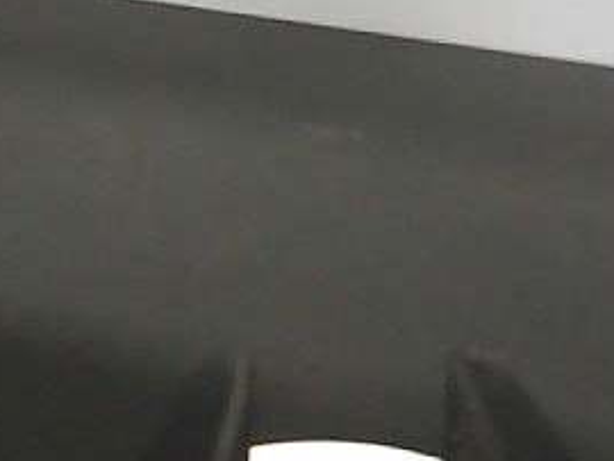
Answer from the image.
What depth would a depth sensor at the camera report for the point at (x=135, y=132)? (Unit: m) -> 0.633 metres
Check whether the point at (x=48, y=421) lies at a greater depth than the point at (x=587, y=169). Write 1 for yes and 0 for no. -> 0
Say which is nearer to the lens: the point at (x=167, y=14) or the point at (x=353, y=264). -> the point at (x=353, y=264)
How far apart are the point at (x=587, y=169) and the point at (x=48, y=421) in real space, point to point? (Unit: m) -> 0.323 metres
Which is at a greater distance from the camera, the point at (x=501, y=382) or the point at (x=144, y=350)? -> the point at (x=144, y=350)
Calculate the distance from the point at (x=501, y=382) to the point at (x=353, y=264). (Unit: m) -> 0.414 metres
